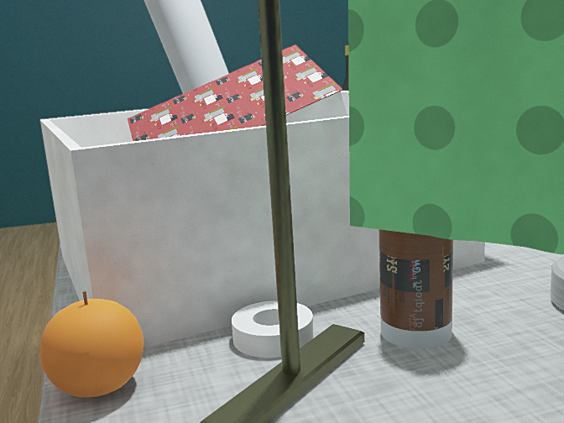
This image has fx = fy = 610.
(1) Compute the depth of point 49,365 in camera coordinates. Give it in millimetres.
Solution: 409mm
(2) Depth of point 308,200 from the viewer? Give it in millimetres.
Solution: 541mm
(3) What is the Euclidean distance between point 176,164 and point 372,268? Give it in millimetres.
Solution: 220mm
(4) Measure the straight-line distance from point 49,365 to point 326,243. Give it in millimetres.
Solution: 259mm
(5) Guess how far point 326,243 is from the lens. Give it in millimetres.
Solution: 559mm
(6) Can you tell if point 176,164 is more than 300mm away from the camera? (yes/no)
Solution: yes
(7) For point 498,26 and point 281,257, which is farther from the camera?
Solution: point 281,257
